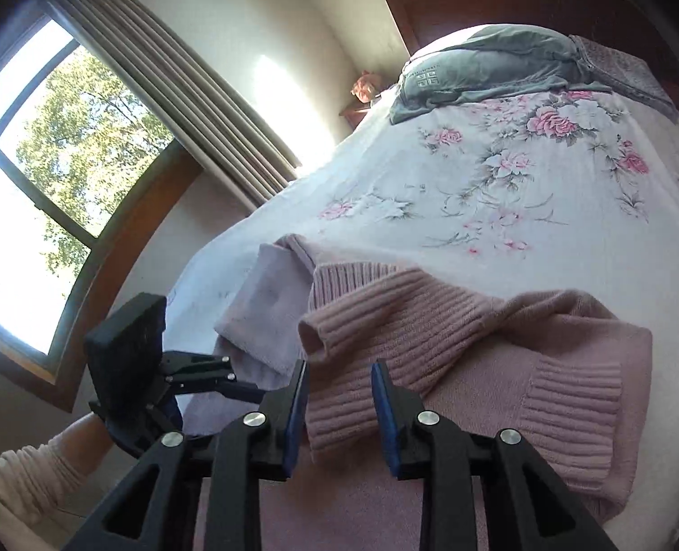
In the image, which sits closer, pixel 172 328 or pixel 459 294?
pixel 459 294

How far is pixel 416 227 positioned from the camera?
461 mm

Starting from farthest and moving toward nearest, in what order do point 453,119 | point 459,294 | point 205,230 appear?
point 205,230 → point 453,119 → point 459,294

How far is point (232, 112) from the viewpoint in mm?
984

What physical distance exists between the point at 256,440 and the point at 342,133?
1847mm

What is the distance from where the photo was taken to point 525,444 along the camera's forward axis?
0.056 metres

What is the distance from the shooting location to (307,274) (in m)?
0.319

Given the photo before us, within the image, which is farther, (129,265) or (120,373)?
(129,265)

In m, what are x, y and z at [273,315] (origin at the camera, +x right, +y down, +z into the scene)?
(-0.076, 0.046, 0.311)

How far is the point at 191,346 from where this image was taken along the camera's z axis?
443 millimetres

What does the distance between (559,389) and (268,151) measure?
1.316 meters

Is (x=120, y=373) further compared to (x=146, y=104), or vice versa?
(x=146, y=104)

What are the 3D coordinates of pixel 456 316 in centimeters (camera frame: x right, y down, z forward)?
(8.8, 3.0, 19.1)

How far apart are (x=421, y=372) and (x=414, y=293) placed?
6.6cm

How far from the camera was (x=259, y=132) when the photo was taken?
3.654 ft

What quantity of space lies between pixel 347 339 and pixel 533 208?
431mm

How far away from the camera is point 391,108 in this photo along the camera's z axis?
822 millimetres

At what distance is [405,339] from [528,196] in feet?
1.412

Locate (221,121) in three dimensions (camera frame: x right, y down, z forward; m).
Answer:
(-0.496, -0.666, 0.970)

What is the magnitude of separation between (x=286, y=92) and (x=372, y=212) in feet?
3.985

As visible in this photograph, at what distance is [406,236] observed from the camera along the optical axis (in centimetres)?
43.8

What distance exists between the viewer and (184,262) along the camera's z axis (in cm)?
116.2

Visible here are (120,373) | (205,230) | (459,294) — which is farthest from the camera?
(205,230)
